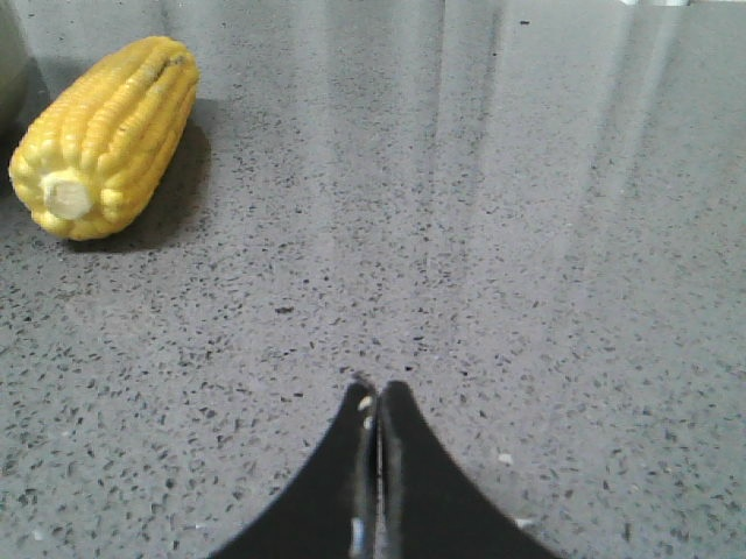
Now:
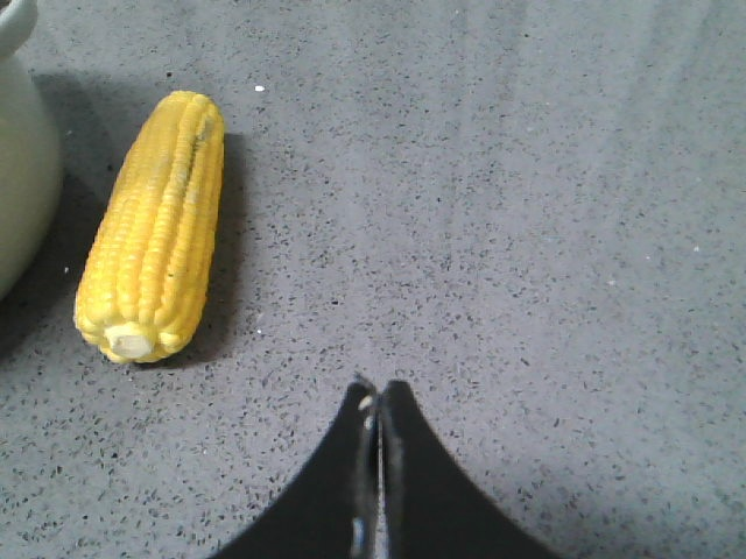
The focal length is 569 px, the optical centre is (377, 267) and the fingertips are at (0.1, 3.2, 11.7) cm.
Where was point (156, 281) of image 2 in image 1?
[106, 129]
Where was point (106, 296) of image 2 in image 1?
[48, 133]
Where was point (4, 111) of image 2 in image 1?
out of view
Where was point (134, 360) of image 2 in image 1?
[69, 229]
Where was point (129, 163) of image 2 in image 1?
[96, 63]
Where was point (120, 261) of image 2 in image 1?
[70, 109]
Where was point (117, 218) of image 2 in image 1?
[74, 88]
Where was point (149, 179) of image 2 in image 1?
[115, 68]
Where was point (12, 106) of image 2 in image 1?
out of view
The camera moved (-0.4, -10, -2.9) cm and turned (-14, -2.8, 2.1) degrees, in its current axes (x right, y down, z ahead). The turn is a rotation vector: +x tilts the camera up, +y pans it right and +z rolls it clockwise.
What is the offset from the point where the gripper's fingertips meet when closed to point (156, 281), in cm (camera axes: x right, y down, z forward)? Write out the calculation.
Match in image 1: (106, 129)
Lens distortion: small
Corrected for the turn = (106, 129) rotated by (14, 2.8, -2.1) degrees = (108, -15)
Shift in y = -15 - 281 = -296 px
Pixels from centre = -15 - 267 = -282 px
Depth = (focal length · move down - pixels from centre · move ahead) / shift = (569 · (-10) - (-282) · (-2.9)) / (-296) = (-5690 - 817.8) / (-296) = -6507.8 / (-296) = 22.0 cm
Right of the camera = (x - centre x) · depth / focal length = (156 - 377) · 22.0 / 569 = -8.5 cm
Down from the camera = (y - centre y) · depth / focal length = (281 - 267) · 22.0 / 569 = 0.5 cm
Offset = (right, down, depth) - fingertips = (-8.5, 0.5, 22.0) - (0.1, 3.2, 11.7) = (-8.6, -2.7, 10.3) cm
If I closed now, would that point be between the fingertips? no
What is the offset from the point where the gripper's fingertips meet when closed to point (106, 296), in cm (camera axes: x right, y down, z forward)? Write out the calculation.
Match in image 1: (48, 133)
Lens distortion: small
Corrected for the turn = (48, 133) rotated by (14, 2.8, -2.1) degrees = (49, -7)
Shift in y = -7 - 296 = -303 px
Pixels from centre = -7 - 267 = -274 px
Depth = (focal length · move down - pixels from centre · move ahead) / shift = (569 · (-10) - (-274) · (-2.9)) / (-303) = (-5690 - 794.6) / (-303) = -6484.6 / (-303) = 21.4 cm
Right of the camera = (x - centre x) · depth / focal length = (106 - 377) · 21.4 / 569 = -10.2 cm
Down from the camera = (y - centre y) · depth / focal length = (296 - 267) · 21.4 / 569 = 1.1 cm
Offset = (right, down, depth) - fingertips = (-10.2, 1.1, 21.4) - (0.1, 3.2, 11.7) = (-10.3, -2.1, 9.7) cm
If I closed now, would that point be between the fingertips? no
